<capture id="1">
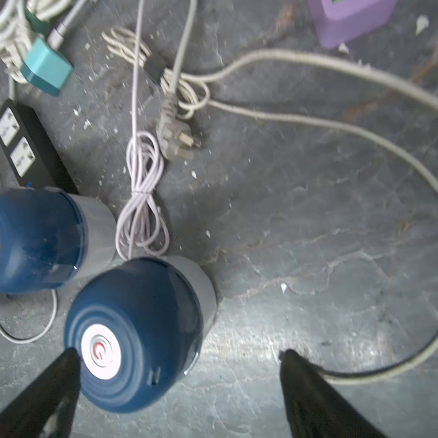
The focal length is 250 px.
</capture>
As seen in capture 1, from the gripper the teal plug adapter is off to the left.
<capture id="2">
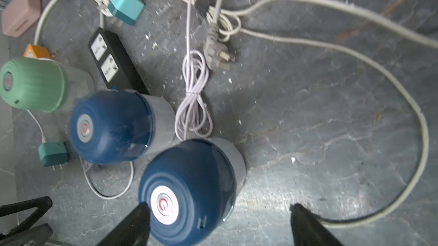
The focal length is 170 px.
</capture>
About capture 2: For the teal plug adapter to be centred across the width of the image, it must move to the right.
